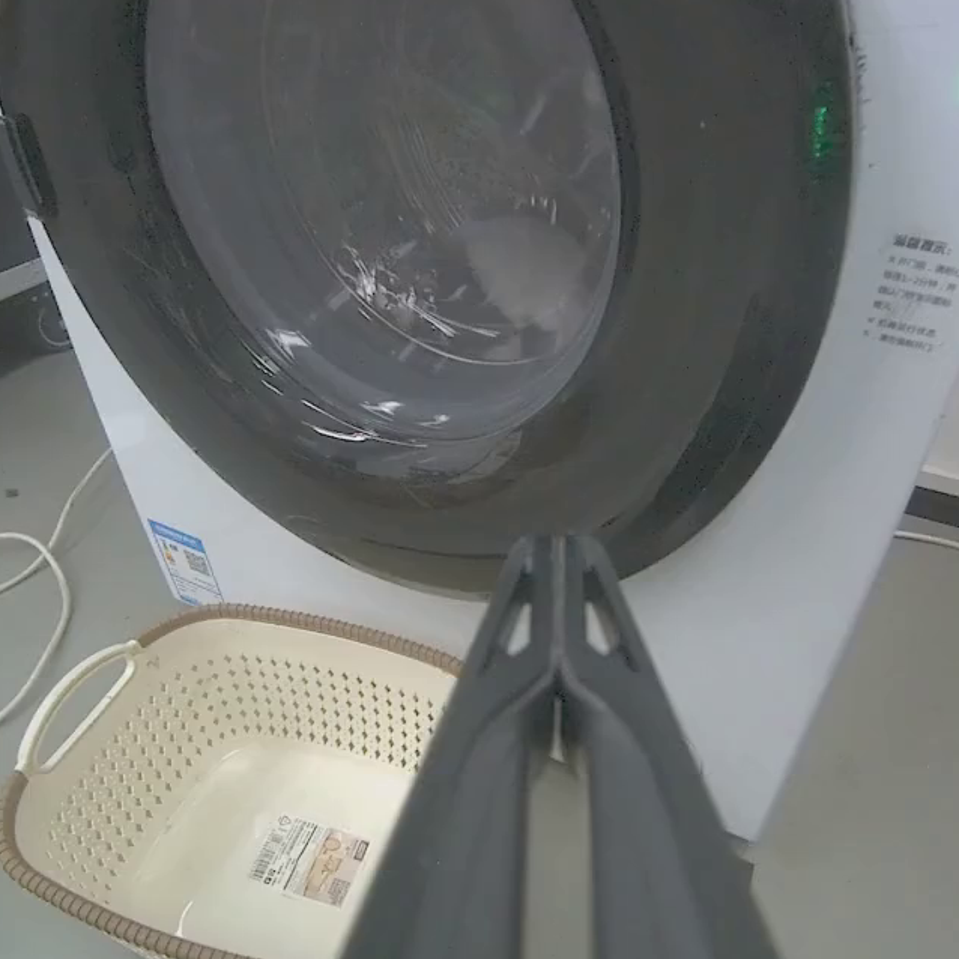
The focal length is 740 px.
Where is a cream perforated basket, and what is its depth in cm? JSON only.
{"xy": [193, 827], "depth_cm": 60.1}
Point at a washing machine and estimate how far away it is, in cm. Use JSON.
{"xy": [526, 248], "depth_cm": 41.0}
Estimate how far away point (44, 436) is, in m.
1.071
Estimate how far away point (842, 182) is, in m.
0.255
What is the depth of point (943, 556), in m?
0.882
